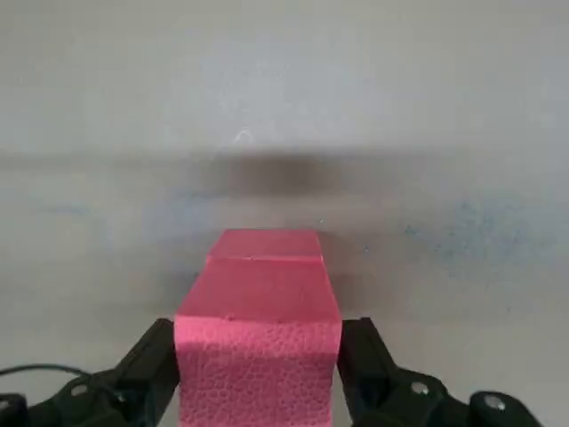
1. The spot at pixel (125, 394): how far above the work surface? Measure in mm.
150
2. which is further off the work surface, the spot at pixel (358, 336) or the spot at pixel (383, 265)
spot at pixel (358, 336)
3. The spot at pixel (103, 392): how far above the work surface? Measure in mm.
152
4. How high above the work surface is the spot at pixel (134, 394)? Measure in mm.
150
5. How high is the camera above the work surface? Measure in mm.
228
